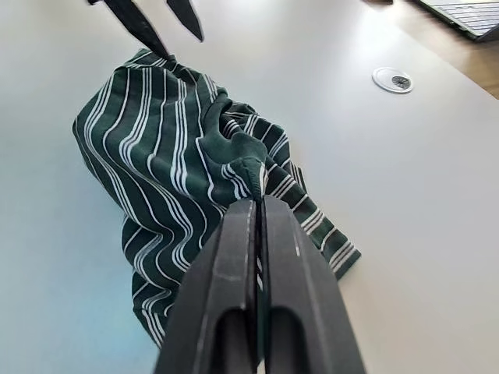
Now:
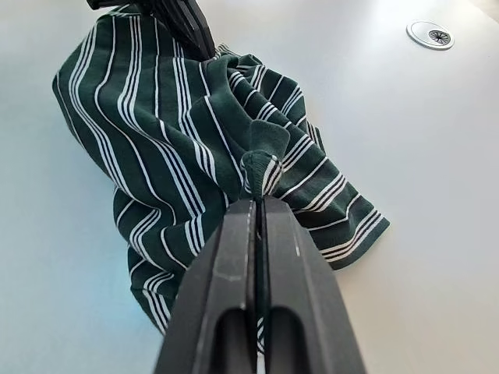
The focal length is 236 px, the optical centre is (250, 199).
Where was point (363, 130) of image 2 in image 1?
[336, 165]
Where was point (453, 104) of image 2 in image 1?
[412, 141]
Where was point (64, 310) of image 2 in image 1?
[71, 332]
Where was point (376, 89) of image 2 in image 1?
[346, 130]
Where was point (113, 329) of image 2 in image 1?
[116, 348]
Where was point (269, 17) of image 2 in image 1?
[254, 68]
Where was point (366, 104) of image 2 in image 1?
[337, 143]
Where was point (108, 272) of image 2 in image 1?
[112, 296]
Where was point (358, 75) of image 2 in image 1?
[330, 118]
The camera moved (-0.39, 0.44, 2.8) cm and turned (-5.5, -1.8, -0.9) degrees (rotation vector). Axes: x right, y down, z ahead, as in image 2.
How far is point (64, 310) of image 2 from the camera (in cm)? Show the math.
Same point in image 1: (71, 332)
Lens distortion: small
Without the rotation = (71, 332) rotated by (5.5, 1.8, 0.9) degrees = (88, 299)
Shift in x = 88 - 64 = 24 px
Pixels from centre = 88 - 250 = -162 px
Depth = (focal length * move right - pixels from centre * move ahead) / shift = (236 * (-0.39) - (-162) * 2.8) / 24 = (-92.04 - (-453.6)) / 24 = 361.56 / 24 = 15.1 cm
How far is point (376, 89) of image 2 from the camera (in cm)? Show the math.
Same point in image 1: (346, 130)
Lens distortion: small
Without the rotation = (346, 130) rotated by (5.5, 1.8, 0.9) degrees = (359, 105)
Shift in x = 359 - 376 = -17 px
Pixels from centre = 359 - 250 = 109 px
Depth = (focal length * move right - pixels from centre * move ahead) / shift = (236 * (-0.39) - 109 * 2.8) / (-17) = (-92.04 - 305.2) / (-17) = -397.24 / (-17) = 23.4 cm
